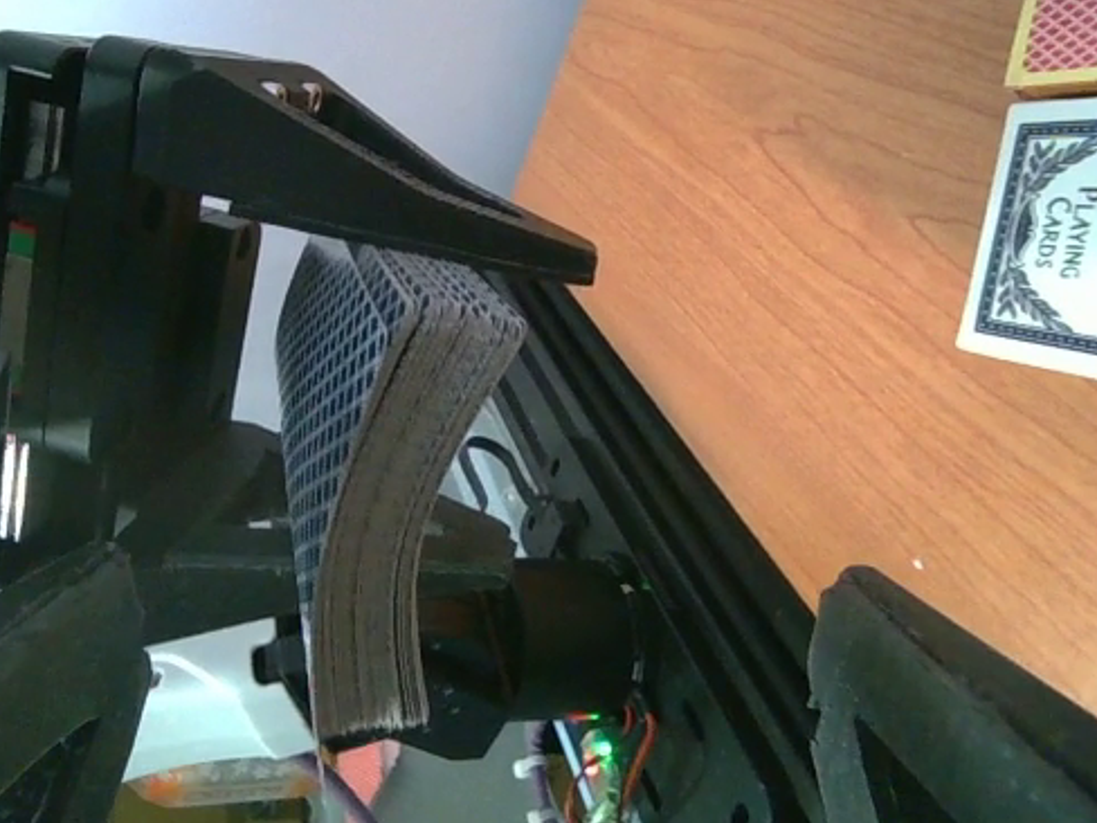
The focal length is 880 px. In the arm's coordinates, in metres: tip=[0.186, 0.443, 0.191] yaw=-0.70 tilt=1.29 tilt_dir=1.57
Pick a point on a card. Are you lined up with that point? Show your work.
Card: at (1082, 291)
Where the gripper would land, going straight down: right of the picture
Offset right in the picture: about -0.022 m
Offset up in the picture: about 0.072 m
Picture right, in the arm's axes = (cos(yaw), sin(yaw)) = (cos(-0.70), sin(-0.70)) = (0.765, -0.644)
Picture up, in the arm's axes = (-sin(yaw), cos(yaw)) = (0.644, 0.765)
Move = offset right * picture right + offset up * picture up = -0.022 * (0.765, -0.644) + 0.072 * (0.644, 0.765) = (0.030, 0.069) m
Target = tip + move = (0.186, 0.443) + (0.030, 0.069) = (0.216, 0.512) m
Distance to move = sqrt(0.030^2 + 0.069^2) = 0.075 m
Lined up (within 0.02 m)? 0.075 >= 0.02, so no
